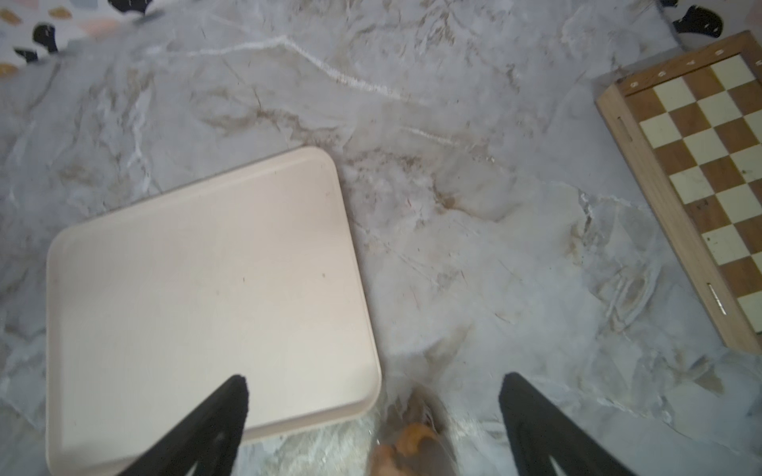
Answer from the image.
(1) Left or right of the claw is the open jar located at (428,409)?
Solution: Right.
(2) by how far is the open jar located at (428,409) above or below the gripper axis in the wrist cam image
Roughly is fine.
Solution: Down 16 cm.
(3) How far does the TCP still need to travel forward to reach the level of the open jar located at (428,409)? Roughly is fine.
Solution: 10 cm.
